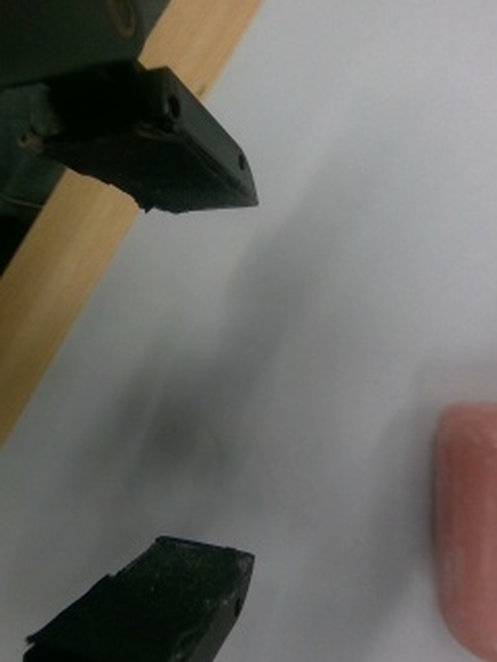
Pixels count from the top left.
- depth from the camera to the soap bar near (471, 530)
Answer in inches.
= 3.7
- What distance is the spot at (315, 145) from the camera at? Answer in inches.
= 5.5
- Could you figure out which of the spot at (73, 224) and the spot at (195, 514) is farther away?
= spot at (73, 224)
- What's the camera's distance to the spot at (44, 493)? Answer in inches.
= 5.5
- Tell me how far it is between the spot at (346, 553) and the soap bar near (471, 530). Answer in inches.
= 1.6
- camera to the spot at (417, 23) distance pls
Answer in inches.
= 5.5
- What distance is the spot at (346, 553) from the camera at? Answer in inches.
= 4.8
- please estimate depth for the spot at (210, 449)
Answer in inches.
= 5.2
